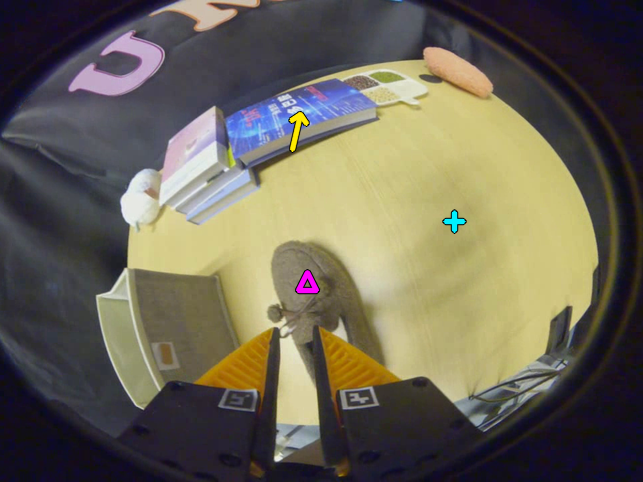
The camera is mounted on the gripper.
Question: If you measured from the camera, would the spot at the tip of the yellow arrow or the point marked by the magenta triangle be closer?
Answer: The point marked by the magenta triangle.

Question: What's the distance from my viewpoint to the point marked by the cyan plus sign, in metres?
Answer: Approx. 0.250 meters.

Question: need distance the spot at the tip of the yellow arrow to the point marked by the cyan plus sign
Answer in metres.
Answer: Approx. 0.316 meters.

